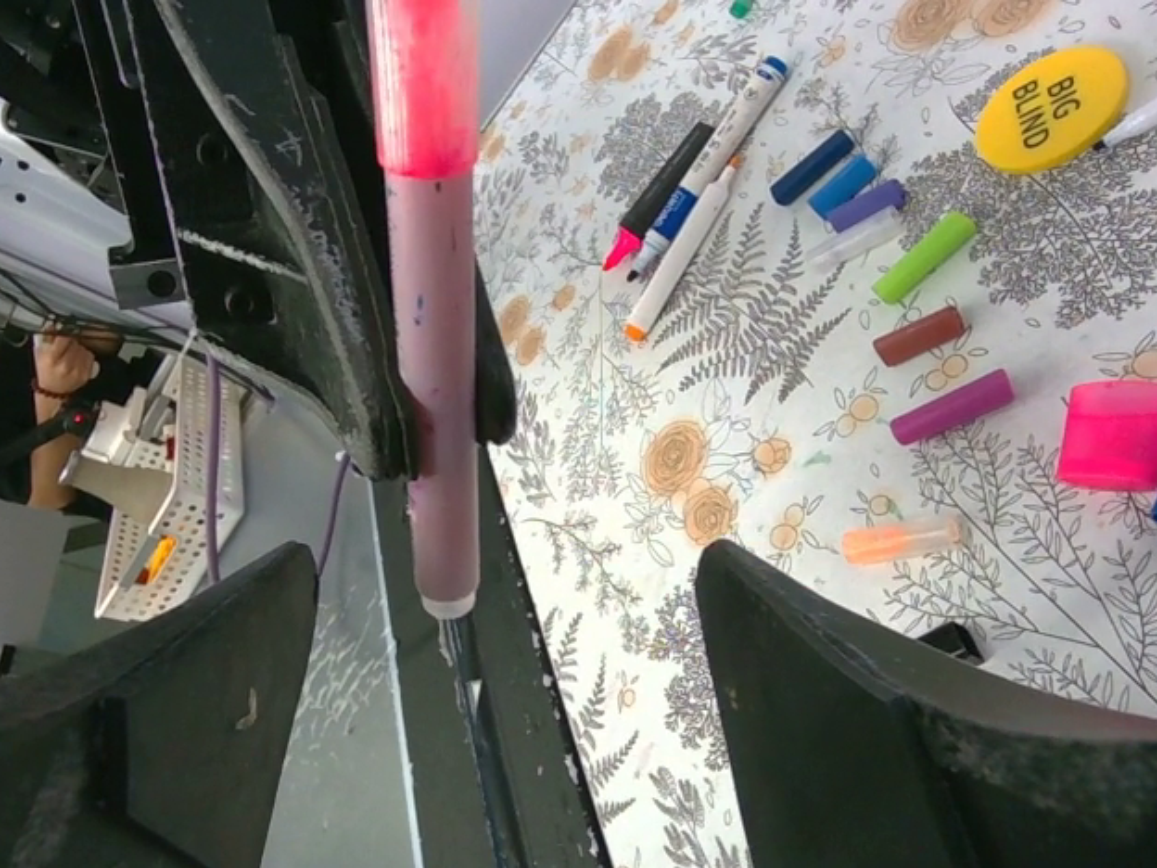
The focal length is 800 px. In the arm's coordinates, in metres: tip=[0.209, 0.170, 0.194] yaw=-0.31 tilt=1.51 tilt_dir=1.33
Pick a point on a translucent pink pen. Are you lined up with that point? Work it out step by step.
Translucent pink pen: pixel (418, 41)
Spot straight below the gripper: (973, 733)
Error right in the picture ≈ 0.062 m, after correcting for the viewing angle (in raw pixels, the point is left of the landing spot)
Error up in the picture ≈ 0.016 m
Picture right, in the arm's axes = (cos(yaw), sin(yaw)) = (cos(-0.31), sin(-0.31)) = (0.952, -0.305)
Picture up, in the arm's axes = (-sin(yaw), cos(yaw)) = (0.305, 0.952)
Move = error right × picture right + error up × picture up = 0.062 × (0.952, -0.305) + 0.016 × (0.305, 0.952) = (0.064, -0.004) m
New position = tip + move = (0.209, 0.170) + (0.064, -0.004) = (0.273, 0.166) m
Distance to move = √(0.064² + (-0.004)²) = 0.064 m
Lined up (within 0.02 m)? 0.064 ≥ 0.02, so no
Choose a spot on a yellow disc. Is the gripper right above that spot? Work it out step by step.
Yellow disc: pixel (1050, 112)
Spot straight below the gripper: (973, 733)
Error right in the picture ≈ 0.102 m
Error up in the picture ≈ 0.203 m
Picture right, in the arm's axes = (cos(yaw), sin(yaw)) = (cos(-0.31), sin(-0.31)) = (0.952, -0.305)
Picture up, in the arm's axes = (-sin(yaw), cos(yaw)) = (0.305, 0.952)
Move = error right × picture right + error up × picture up = 0.102 × (0.952, -0.305) + 0.203 × (0.305, 0.952) = (0.159, 0.162) m
New position = tip + move = (0.209, 0.170) + (0.159, 0.162) = (0.368, 0.332) m
Distance to move = √(0.159² + 0.162²) = 0.227 m
Lined up (within 0.02 m)? 0.227 ≥ 0.02, so no
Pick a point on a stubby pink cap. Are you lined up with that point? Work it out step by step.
Stubby pink cap: pixel (1122, 408)
Spot straight below the gripper: (973, 733)
Error right in the picture ≈ 0.077 m
Error up in the picture ≈ 0.074 m
Picture right, in the arm's axes = (cos(yaw), sin(yaw)) = (cos(-0.31), sin(-0.31)) = (0.952, -0.305)
Picture up, in the arm's axes = (-sin(yaw), cos(yaw)) = (0.305, 0.952)
Move = error right × picture right + error up × picture up = 0.077 × (0.952, -0.305) + 0.074 × (0.305, 0.952) = (0.096, 0.047) m
New position = tip + move = (0.209, 0.170) + (0.096, 0.047) = (0.305, 0.217) m
Distance to move = √(0.096² + 0.047²) = 0.107 m
Lined up (within 0.02 m)? 0.107 ≥ 0.02, so no
